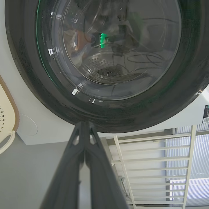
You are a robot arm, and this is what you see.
**Calculate the distance from the door at (192, 75) to the point at (131, 54). Use m. Reply in plain English.**
The distance from the door at (192, 75) to the point at (131, 54) is 0.134 m.

**i need the depth for the point at (131, 54)
Use m. Reply in plain English.**
In this image, the depth of the point at (131, 54) is roughly 0.337 m.

**Tell me the distance from the viewpoint to the door at (192, 75). Use m. Reply in plain English.**
Looking through the camera, the door at (192, 75) is about 0.300 m away.

**Find the real distance, not the image one, between the point at (5, 172) and the point at (139, 52). Use m. Reply in plain English.**
Going straight from the point at (5, 172) to the point at (139, 52) covers 0.541 m.

**depth from camera for the point at (164, 68)
Use m. Reply in plain English.**
In camera coordinates, the point at (164, 68) has a depth of 0.322 m.

**the point at (5, 172) further from lens than the point at (138, 37)
Return a boolean.**
true

**Depth to the point at (199, 61), please. Use m. Reply in plain English.**
Looking through the camera, the point at (199, 61) is about 0.288 m away.

**From the camera, how far is the point at (55, 85)? Use m. Reply in plain English.**
The image puts the point at (55, 85) at a depth of 0.332 m.

